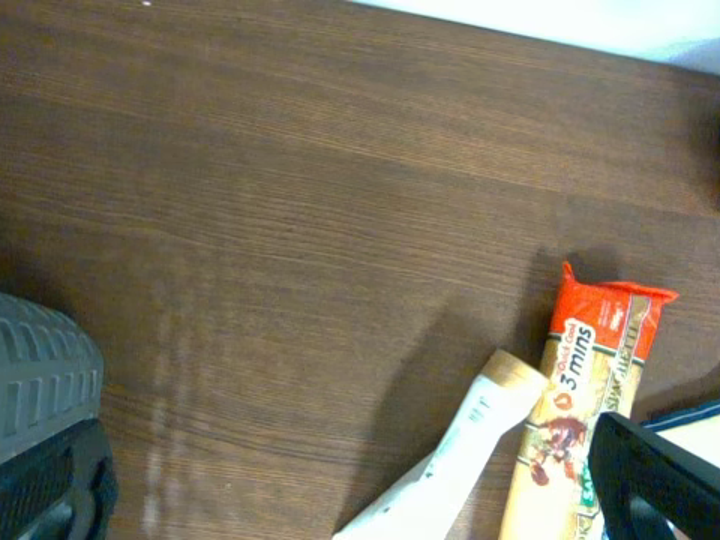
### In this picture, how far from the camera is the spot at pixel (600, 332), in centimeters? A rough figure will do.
40 centimeters

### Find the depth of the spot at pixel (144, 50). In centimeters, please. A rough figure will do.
44 centimeters

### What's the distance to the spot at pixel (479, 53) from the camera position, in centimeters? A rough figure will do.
47 centimeters

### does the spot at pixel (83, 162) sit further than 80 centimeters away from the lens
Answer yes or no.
no

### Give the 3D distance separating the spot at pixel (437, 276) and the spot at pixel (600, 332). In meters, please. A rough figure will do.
0.14 meters

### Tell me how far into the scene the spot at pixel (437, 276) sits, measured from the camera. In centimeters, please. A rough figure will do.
44 centimeters

